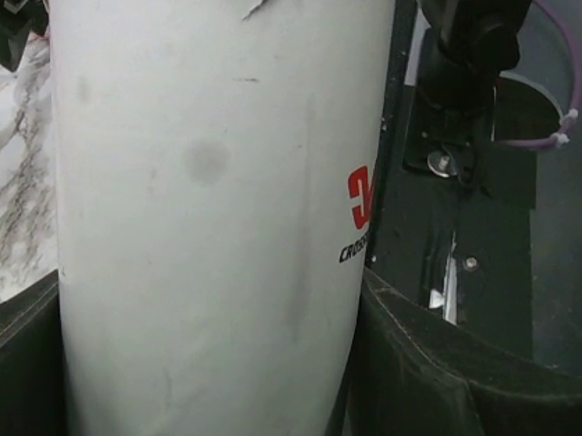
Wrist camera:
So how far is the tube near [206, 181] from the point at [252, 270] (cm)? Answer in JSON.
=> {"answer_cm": 1.6}
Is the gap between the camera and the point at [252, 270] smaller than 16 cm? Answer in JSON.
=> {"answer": true}
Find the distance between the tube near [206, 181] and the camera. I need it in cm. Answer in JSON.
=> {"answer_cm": 7.9}
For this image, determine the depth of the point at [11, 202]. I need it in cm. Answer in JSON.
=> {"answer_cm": 43.9}
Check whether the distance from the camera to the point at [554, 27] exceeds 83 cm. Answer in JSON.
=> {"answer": false}
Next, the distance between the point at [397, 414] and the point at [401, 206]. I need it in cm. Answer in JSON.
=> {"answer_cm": 39.0}
